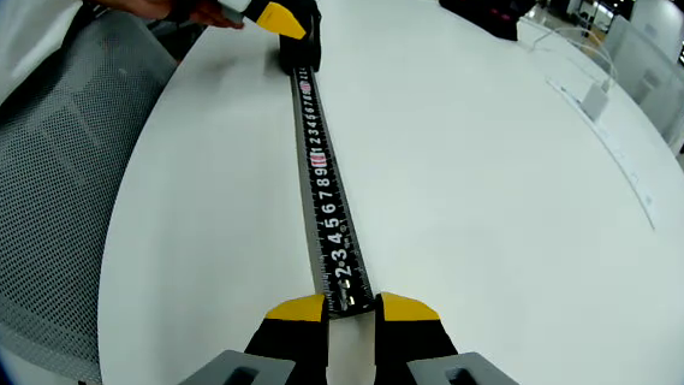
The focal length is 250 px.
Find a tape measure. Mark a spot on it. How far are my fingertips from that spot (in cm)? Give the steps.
Where the fingertips would meet: at (360, 284), depth ≈ 12.5 cm
Tape measure: at (338, 259), depth ≈ 12.2 cm
Ahead = object depth - fingertip depth = 12.2 - 12.5 = -0.3 cm
Right of the fingertips ≈ -1.1 cm
Down from the fingertips ≈ -1.6 cm
Straight-line distance = sqrt(ahead^2 + right^2 + down^2) = sqrt((-0.3)^2 + (-1.1)^2 + (-1.6)^2) = 2.0 cm
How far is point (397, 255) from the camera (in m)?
0.142
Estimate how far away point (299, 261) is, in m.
0.137
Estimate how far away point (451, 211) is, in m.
0.161
